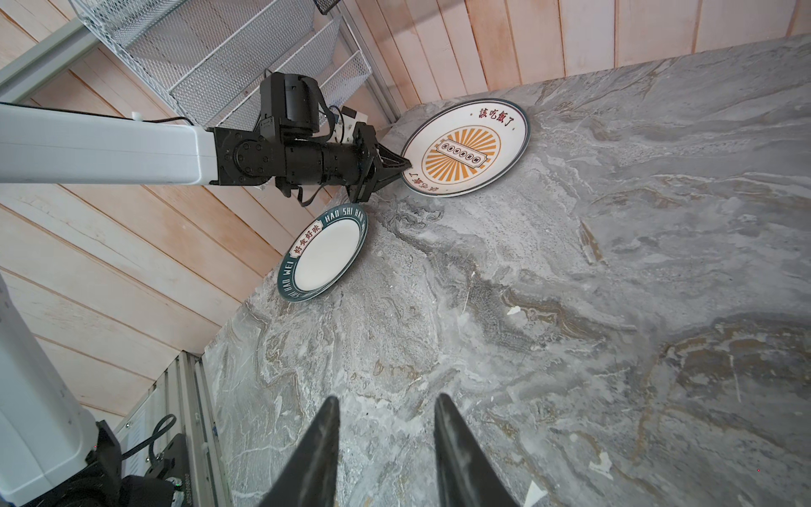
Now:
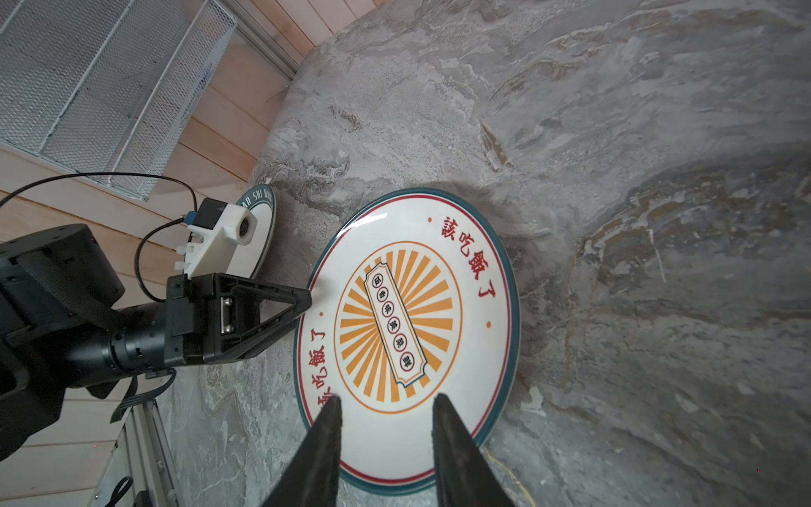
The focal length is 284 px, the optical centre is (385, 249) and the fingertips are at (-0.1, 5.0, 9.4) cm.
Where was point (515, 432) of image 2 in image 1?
[581, 485]
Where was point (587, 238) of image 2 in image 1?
[671, 344]
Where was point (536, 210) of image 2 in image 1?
[625, 308]
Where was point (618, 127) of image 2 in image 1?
[711, 264]
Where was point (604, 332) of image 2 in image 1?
[678, 426]
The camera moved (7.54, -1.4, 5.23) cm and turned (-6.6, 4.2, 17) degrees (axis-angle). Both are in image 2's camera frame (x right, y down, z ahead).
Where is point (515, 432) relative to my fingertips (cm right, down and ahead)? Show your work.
Same point in image 1: (581, 485)
Lens distortion: small
With the camera's turn undone = (581, 485) rotated by (6.6, -4.2, -17) degrees = (588, 370)
Parallax in x = 588 - 515 = 73 px
Pixels from centre = 588 - 385 = 203 px
Depth = (focal length * move right - pixels from centre * move ahead) / parallax = (284 * 7.54 - 203 * 5.23) / 73 = (2141.36 - 1061.69) / 73 = 1079.67 / 73 = 14.8 cm
Right of the camera ≈ 6.8 cm
Down from the camera ≈ 9.0 cm
From the fingertips = (right, down, depth) - fingertips = (6.8, 9.0, 14.8) - (-0.1, 5.0, 9.4) = (6.9, 4.0, 5.4) cm
Between the fingers? no
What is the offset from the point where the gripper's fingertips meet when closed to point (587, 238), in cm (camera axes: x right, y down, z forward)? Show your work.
Same point in image 1: (671, 344)
Lens distortion: small
With the camera's turn undone = (671, 344) rotated by (6.6, -4.2, -17) degrees = (638, 227)
Parallax in x = 638 - 587 = 51 px
Pixels from centre = 638 - 385 = 253 px
Depth = (focal length * move right - pixels from centre * move ahead) / parallax = (284 * 7.54 - 253 * 5.23) / 51 = (2141.36 - 1323.19) / 51 = 818.17 / 51 = 16.0 cm
Right of the camera = (x - centre x) * depth / focal length = (587 - 385) * 16.0 / 284 = 11.4 cm
Down from the camera = (y - centre y) * depth / focal length = (238 - 249) * 16.0 / 284 = -0.6 cm
From the fingertips = (right, down, depth) - fingertips = (11.4, -0.6, 16.0) - (-0.1, 5.0, 9.4) = (11.5, -5.6, 6.6) cm
Between the fingers? no
